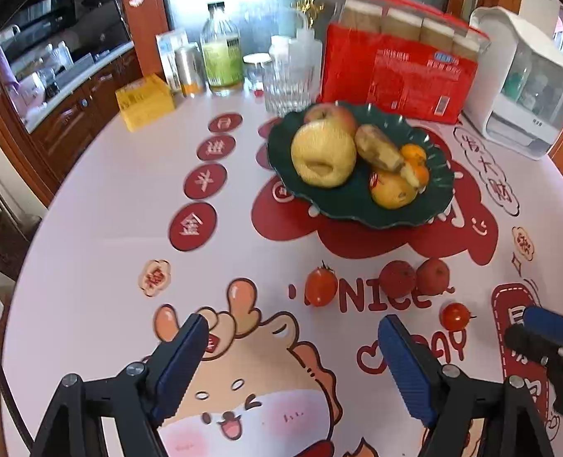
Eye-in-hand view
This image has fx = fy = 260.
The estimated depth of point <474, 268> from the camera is 21.9 centimeters.
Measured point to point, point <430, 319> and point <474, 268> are 9.0 centimeters apart.
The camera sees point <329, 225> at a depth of 25.4 centimeters.
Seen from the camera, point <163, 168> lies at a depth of 31.7 centimeters.
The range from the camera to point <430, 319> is 19.2 centimeters.
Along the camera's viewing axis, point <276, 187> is 28.4 centimeters out.
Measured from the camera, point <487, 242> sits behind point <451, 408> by 19.0 centimeters.
